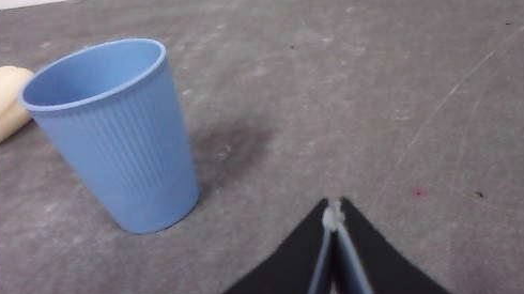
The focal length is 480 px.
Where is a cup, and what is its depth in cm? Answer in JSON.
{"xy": [114, 136], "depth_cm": 27.1}
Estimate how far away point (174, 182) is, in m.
0.307
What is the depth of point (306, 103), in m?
0.414
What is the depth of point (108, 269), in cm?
29.2
